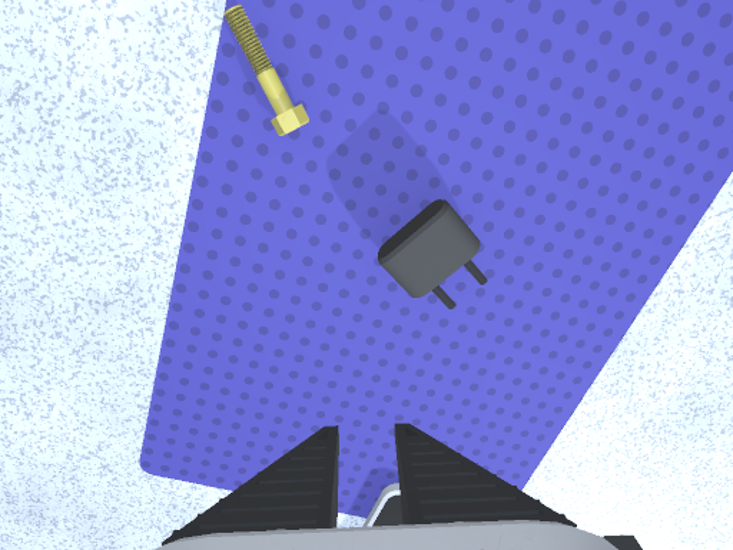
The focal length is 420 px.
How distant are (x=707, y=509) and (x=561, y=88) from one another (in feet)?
0.984

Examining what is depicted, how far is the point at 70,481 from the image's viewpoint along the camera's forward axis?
0.250m

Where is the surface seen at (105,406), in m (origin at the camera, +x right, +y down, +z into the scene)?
(-0.143, 0.072, 0.230)

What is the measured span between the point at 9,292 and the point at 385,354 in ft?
0.614

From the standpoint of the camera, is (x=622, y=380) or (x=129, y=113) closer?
(x=129, y=113)

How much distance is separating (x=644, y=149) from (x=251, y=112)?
0.571 ft

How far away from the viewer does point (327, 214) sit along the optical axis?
0.635 ft

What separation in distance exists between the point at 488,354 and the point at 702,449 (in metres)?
0.161

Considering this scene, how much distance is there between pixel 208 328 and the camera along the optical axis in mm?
214

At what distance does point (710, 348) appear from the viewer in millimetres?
233

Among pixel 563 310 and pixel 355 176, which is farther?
pixel 563 310

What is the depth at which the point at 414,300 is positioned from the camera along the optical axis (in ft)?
0.698

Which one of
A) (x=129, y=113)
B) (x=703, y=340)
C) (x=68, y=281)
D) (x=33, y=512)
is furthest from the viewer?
(x=33, y=512)

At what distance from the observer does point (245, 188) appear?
7.38 inches

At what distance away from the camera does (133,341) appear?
0.707 ft

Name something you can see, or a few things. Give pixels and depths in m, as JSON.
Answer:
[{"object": "bolt", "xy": [265, 73], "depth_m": 0.161}, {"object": "plug", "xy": [431, 251], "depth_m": 0.181}]

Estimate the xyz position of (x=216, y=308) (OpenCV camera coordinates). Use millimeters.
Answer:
(-75, 17, 210)

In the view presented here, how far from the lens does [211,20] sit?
0.533ft
